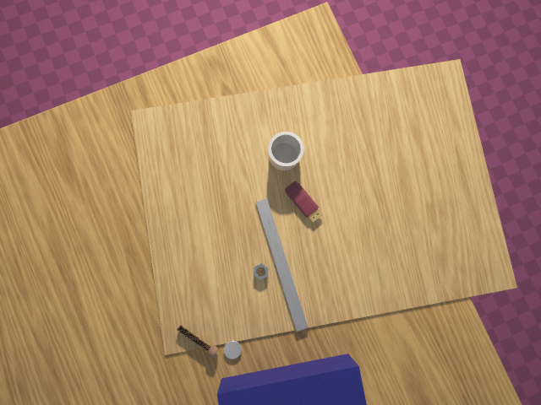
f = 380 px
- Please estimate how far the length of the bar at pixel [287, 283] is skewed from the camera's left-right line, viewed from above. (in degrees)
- 72 degrees
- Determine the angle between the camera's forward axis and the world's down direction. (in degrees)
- 7 degrees
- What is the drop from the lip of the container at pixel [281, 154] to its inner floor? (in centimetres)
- 2.8 cm
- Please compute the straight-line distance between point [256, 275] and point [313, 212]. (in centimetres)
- 9.7 cm
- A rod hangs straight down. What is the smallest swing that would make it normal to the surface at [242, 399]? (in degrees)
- 0 degrees
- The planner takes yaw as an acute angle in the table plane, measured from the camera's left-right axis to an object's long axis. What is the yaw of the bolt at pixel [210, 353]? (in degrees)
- 34 degrees
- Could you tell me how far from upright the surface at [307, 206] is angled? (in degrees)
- 89 degrees
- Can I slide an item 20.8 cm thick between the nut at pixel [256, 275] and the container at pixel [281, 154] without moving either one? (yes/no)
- no
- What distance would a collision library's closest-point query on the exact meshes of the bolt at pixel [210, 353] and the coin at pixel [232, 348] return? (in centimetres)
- 0.6 cm
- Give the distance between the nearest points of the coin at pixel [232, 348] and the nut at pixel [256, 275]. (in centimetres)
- 7.3 cm
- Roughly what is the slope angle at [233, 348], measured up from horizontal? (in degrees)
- 0 degrees
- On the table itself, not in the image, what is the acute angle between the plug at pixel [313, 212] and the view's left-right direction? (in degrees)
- 51 degrees
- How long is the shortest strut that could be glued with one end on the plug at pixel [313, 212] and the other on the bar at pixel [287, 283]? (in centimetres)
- 2.3 cm
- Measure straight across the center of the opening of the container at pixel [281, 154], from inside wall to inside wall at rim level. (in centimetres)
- 3.3 cm
